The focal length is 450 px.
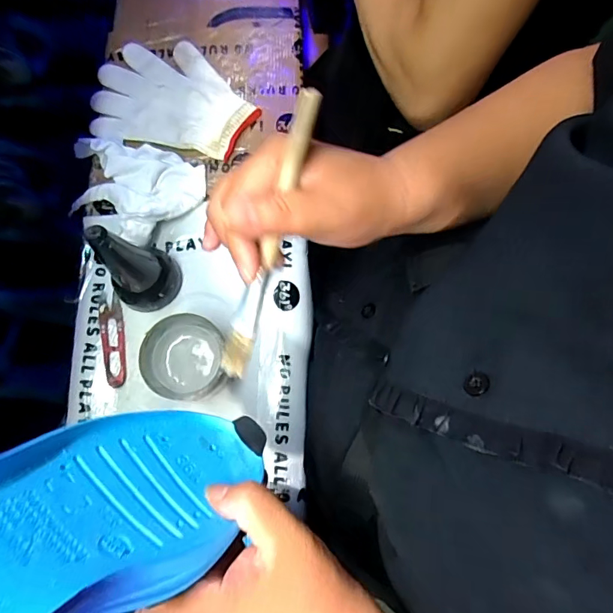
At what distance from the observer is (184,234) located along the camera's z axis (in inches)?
20.05

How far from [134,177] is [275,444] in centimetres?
33.7

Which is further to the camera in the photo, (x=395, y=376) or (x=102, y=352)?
(x=102, y=352)

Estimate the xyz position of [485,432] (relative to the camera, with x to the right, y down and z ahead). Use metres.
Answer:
(0.080, 0.057, 0.202)

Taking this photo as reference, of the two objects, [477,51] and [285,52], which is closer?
[477,51]

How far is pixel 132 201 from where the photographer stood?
0.50m

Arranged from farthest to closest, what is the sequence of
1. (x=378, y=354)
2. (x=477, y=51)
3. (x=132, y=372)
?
(x=132, y=372) > (x=477, y=51) > (x=378, y=354)

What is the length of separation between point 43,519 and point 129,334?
308 mm

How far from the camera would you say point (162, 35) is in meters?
0.58

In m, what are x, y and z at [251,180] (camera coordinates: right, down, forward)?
(-0.028, -0.064, 0.229)

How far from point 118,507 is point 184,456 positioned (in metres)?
0.05

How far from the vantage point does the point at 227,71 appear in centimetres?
56.1

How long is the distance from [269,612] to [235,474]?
0.08m

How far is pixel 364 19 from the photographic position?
500mm

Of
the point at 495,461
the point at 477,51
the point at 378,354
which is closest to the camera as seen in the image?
the point at 495,461

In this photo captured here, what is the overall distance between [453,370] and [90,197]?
1.513ft

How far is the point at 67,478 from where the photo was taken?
8.41 inches

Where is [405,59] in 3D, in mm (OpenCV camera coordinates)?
(99, -247, 449)

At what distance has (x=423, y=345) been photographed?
243mm

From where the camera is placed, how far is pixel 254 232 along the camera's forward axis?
0.720ft

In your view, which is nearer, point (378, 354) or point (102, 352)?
point (378, 354)

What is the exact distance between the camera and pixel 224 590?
219 millimetres

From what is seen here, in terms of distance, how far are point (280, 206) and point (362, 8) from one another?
1.358ft
